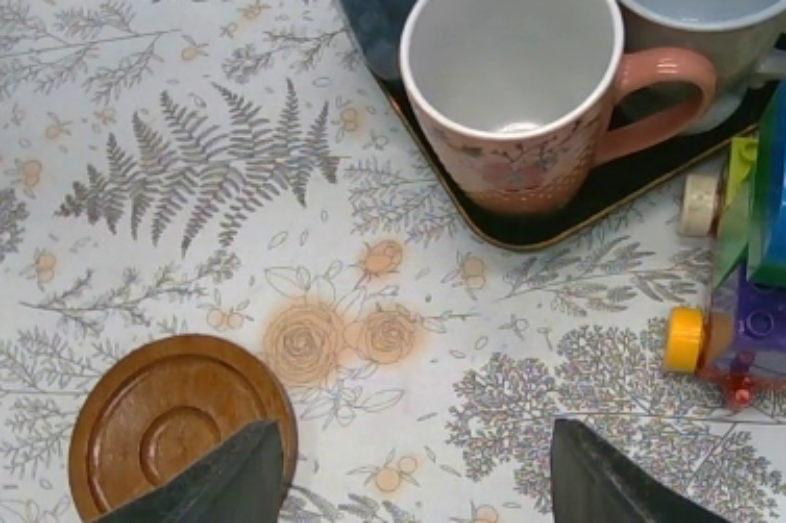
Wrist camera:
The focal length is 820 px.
Question: The pink cup stays put; if you carried the yellow wheel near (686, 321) there, would you move it right or left across the image?
Answer: Left.

Question: Should the gripper move right or left so that it ends up closer to the dark tray near (613, 186)?
Answer: Right.

Question: If the gripper travels 2.3 inches the way it's pointing, do its fingertips pass the point level with the yellow wheel? Reply YES or NO.
Answer: NO.

